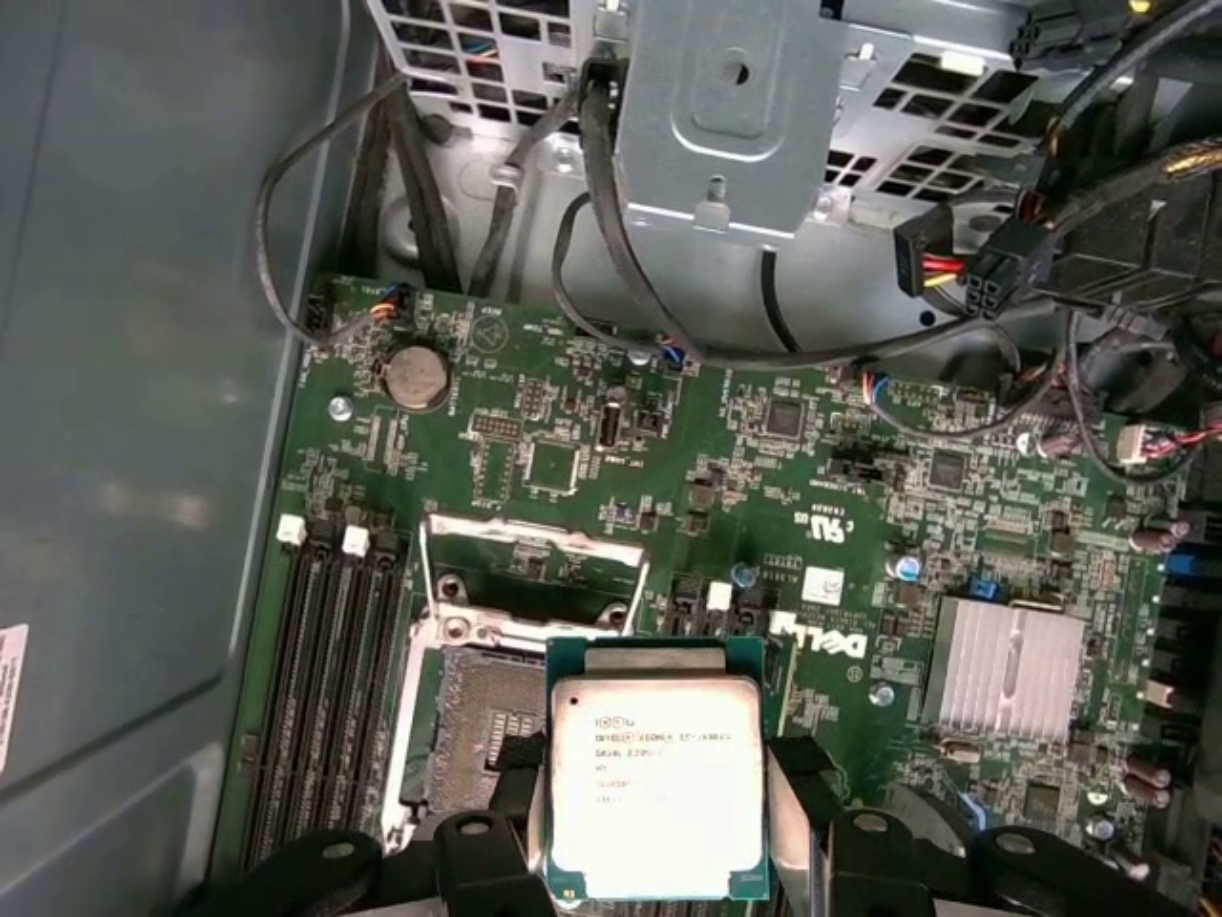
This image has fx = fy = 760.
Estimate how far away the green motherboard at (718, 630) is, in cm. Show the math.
Real size: about 30.0 cm
Edge pixels: (261, 580), (1144, 678)
Apparent size = sqrt((1144 - 261)^2 + (678 - 580)^2) = 888 px
Distance = focal length * real size / apparent size = 760 * 30.0 / 888 = 25.7 cm
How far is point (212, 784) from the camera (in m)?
0.246
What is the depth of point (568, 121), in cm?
24.8
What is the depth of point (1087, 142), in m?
0.183
